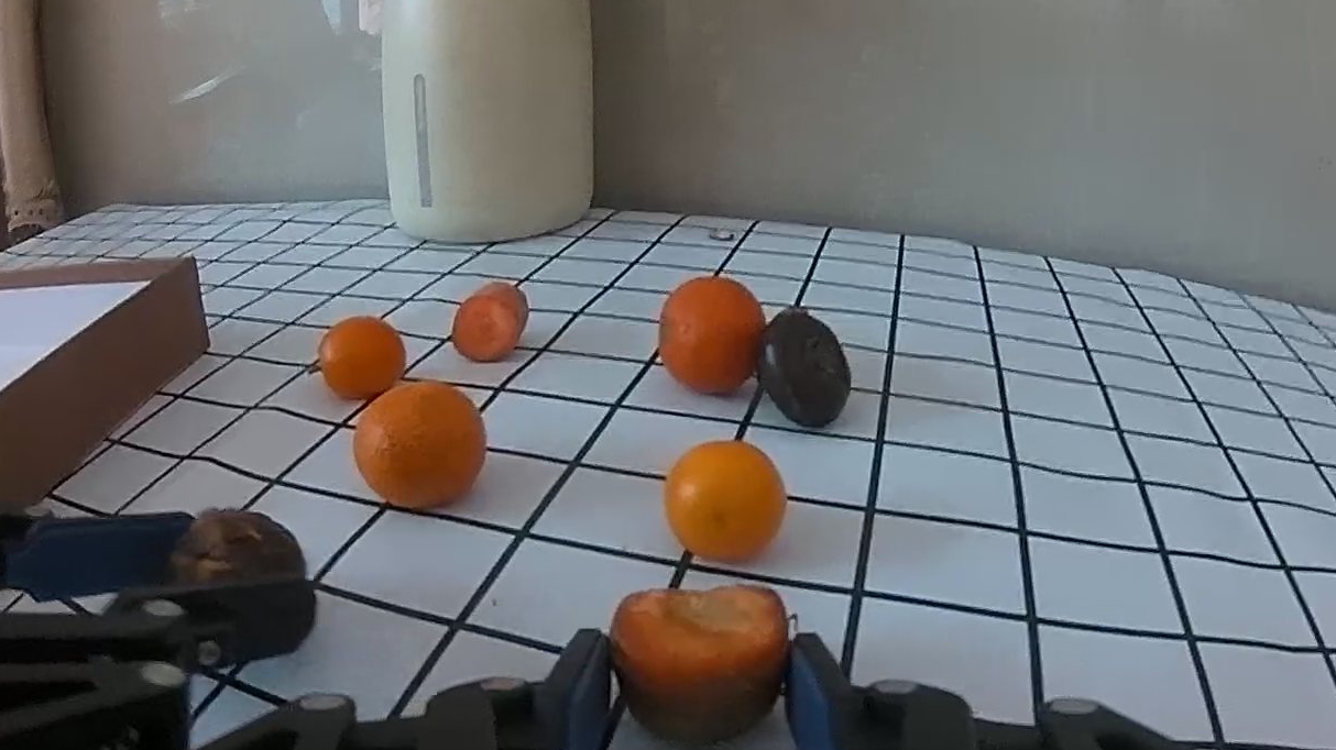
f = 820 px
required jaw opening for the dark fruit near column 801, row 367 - 4cm
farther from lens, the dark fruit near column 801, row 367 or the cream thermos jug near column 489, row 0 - the cream thermos jug
